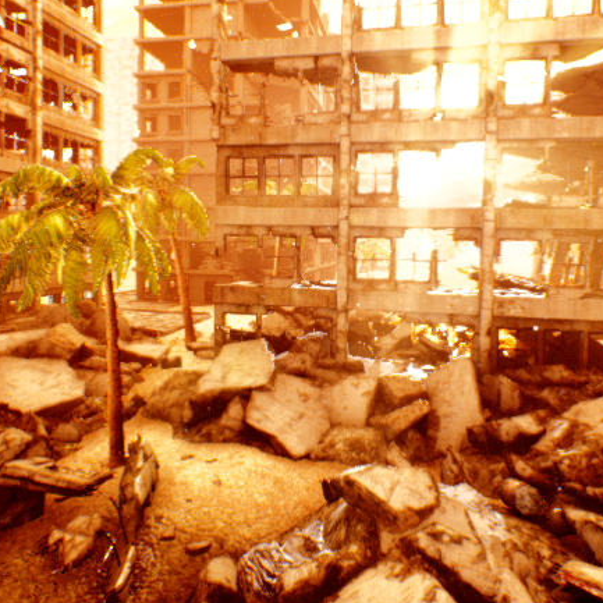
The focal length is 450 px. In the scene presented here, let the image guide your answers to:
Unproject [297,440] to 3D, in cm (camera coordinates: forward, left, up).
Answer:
(1290, 7, -376)

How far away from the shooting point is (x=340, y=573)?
7462 millimetres

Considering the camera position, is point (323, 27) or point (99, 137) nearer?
point (99, 137)

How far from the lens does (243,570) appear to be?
741 centimetres

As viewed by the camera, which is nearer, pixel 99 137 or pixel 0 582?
pixel 0 582

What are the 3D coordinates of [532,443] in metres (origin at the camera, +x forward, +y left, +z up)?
(11.40, -5.88, -3.53)

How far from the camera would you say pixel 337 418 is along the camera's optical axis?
45.9 ft

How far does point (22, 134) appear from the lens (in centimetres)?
2790

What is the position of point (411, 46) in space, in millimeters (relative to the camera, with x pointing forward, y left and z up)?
(14420, -3852, 8932)

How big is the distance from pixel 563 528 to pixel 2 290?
12409 millimetres

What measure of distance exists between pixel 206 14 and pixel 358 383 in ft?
130

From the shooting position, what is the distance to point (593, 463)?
396 inches

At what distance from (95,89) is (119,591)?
2811 cm

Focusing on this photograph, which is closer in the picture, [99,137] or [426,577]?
[426,577]

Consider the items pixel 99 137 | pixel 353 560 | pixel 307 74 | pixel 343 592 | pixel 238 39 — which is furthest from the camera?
pixel 238 39

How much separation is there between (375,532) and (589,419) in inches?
271

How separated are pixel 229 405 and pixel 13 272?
6.87 m

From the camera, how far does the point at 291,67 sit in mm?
15637

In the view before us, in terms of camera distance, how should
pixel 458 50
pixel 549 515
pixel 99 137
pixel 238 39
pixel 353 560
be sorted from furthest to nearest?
pixel 238 39 > pixel 99 137 > pixel 458 50 > pixel 549 515 > pixel 353 560

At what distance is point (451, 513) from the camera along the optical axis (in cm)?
819

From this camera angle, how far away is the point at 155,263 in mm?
13319

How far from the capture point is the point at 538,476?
9.82 metres

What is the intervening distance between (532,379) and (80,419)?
48.9 feet
